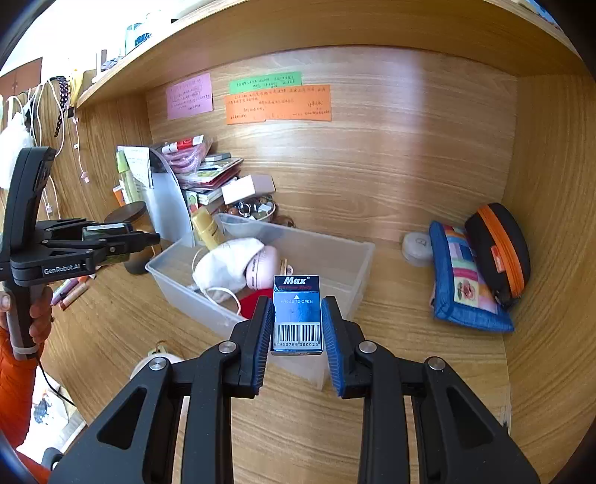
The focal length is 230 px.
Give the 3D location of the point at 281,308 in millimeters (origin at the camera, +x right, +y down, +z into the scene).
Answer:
(-7, 32, 116)

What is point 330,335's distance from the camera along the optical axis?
0.089 m

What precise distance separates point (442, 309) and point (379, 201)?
0.223 m

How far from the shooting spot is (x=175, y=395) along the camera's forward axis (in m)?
0.060

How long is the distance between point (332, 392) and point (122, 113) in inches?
26.63

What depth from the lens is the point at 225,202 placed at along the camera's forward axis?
41.0 centimetres

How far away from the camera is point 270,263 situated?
282 mm

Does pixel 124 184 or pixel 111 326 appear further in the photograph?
pixel 124 184

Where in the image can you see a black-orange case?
[497, 249]

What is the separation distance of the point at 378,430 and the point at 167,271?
13.04 inches

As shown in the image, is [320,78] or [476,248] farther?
[320,78]

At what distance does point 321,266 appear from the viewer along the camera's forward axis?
326 millimetres

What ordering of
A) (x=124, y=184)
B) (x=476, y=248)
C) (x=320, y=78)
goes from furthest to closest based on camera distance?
(x=124, y=184)
(x=320, y=78)
(x=476, y=248)

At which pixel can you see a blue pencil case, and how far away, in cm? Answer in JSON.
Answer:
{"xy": [462, 283], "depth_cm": 22.2}

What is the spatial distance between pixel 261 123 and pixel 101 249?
1.137 ft

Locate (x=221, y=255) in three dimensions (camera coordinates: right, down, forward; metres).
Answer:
(-0.089, 0.010, 0.271)

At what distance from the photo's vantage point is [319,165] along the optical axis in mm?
387

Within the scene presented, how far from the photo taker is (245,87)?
34.2 centimetres

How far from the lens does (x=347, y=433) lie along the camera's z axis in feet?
0.526
